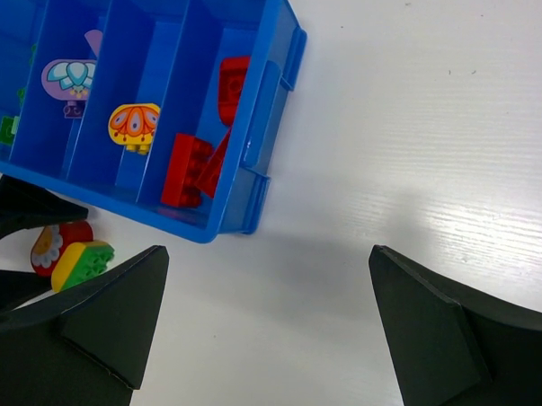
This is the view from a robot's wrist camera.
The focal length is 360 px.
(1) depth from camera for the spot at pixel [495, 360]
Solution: 6.7 cm.
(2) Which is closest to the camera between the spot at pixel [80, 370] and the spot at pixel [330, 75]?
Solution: The spot at pixel [80, 370].
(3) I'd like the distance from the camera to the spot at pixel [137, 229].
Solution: 36.3 cm.
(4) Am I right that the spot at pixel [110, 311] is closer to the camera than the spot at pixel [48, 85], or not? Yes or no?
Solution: Yes.
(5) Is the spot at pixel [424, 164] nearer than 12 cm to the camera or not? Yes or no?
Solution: No.
